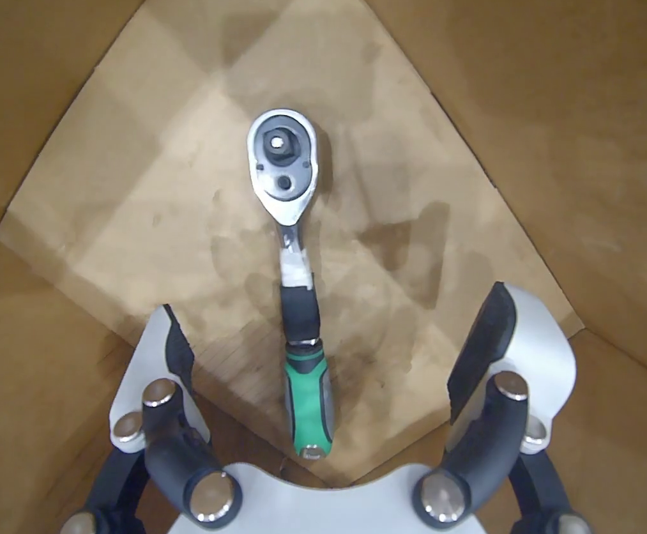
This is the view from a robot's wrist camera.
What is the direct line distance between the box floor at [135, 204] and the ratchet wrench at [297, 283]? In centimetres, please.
approx. 9.4 cm

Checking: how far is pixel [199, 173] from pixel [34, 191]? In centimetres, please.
approx. 8.7 cm

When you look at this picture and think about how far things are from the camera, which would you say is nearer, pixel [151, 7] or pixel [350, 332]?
pixel [151, 7]

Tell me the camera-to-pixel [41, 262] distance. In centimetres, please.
approx. 17.5 cm

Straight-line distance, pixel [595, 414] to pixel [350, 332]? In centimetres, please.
approx. 14.1 cm

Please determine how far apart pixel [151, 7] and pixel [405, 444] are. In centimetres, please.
approx. 29.4 cm

